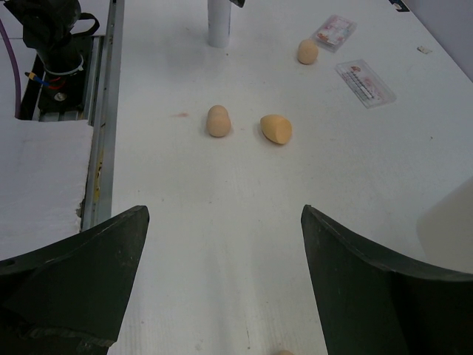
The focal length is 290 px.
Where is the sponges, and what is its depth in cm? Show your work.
Location: (219, 120)
Edge pixels: (218, 105), (218, 137)
Apparent size = 137 - 105 = 32 px
True size ≈ 5.1 cm
Distance from the camera = focal length × true size / apparent size = 290 × 5.1 / 32 = 46.2 cm
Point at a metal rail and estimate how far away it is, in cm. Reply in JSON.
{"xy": [100, 111], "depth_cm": 49.5}
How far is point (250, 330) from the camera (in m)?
0.33
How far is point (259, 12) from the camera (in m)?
0.67
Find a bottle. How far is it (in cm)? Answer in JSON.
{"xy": [219, 22], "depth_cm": 55.1}
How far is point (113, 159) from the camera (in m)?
0.43
